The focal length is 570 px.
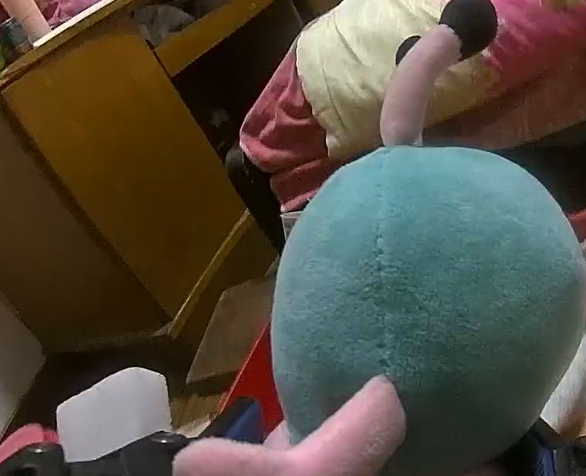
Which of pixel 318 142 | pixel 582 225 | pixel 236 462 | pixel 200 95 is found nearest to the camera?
pixel 236 462

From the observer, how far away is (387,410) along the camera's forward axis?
91 mm

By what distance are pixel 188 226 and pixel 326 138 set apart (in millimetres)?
527

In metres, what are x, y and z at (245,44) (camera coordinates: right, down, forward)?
(-0.152, -0.571, 1.630)

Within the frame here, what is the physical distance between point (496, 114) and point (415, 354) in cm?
44.9

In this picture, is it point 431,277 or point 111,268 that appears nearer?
point 431,277

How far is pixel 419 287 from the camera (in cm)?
9.4

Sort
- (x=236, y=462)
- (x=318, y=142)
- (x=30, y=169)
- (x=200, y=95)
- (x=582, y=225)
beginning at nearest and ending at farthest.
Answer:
(x=236, y=462)
(x=582, y=225)
(x=318, y=142)
(x=30, y=169)
(x=200, y=95)

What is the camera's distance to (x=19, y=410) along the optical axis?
1.129 m

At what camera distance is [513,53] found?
441 mm

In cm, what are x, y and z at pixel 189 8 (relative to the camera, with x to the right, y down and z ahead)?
(-25.3, -53.1, 124.9)

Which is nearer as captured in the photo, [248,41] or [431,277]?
[431,277]

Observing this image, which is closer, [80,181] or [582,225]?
[582,225]

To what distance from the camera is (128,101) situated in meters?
0.985

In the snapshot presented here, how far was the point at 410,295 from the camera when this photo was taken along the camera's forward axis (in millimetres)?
94

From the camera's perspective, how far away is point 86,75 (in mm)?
911

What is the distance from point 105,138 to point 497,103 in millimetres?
673

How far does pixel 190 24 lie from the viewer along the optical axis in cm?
118.9

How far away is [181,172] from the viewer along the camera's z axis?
1.063 meters

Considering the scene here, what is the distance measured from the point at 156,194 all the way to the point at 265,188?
0.428m

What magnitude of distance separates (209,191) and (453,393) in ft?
3.454

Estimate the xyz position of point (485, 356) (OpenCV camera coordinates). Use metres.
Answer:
(0.033, 0.020, 0.093)

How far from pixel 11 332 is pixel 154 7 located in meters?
0.767
